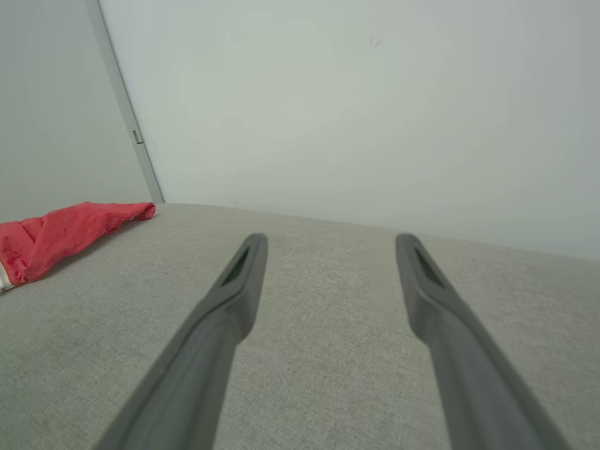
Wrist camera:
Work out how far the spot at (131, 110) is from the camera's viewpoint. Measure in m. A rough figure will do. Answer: 0.87
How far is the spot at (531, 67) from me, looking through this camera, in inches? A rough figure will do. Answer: 17
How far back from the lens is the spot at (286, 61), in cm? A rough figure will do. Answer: 61
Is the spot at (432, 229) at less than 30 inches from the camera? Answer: yes
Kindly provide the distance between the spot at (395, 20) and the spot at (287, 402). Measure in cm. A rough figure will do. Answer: 54
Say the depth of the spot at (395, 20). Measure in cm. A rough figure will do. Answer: 49
